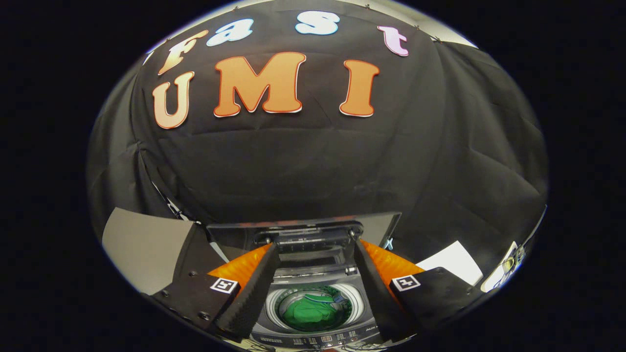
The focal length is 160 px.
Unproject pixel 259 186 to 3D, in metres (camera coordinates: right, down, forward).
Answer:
(-0.289, 0.039, 0.755)

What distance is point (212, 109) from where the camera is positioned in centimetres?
50.3

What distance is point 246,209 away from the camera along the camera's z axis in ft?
2.686

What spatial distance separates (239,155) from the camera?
25.73 inches

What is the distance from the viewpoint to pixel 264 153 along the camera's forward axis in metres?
0.674

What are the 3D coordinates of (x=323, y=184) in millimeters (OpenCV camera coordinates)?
(29, 29, 815)

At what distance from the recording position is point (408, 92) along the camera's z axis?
59.8cm

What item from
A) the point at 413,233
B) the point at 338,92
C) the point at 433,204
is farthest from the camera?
the point at 413,233

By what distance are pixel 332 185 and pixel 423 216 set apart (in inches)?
30.15

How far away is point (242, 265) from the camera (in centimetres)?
9.6

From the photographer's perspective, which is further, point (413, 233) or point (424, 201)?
point (413, 233)

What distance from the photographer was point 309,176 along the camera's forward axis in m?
0.776

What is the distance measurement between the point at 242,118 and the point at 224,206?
1.874 ft

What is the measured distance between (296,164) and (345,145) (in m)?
0.253

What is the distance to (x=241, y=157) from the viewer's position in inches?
25.98

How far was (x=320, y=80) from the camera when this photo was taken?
21.41 inches

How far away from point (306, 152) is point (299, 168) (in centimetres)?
9.9

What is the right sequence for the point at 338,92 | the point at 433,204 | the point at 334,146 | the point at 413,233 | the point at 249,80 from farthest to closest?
the point at 413,233, the point at 433,204, the point at 334,146, the point at 338,92, the point at 249,80

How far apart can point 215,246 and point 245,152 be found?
1.048 meters

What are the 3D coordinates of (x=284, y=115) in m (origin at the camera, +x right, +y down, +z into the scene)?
(-0.139, -0.308, 0.604)

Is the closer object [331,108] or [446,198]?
[331,108]

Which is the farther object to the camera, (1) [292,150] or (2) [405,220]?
(2) [405,220]

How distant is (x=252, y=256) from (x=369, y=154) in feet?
2.530
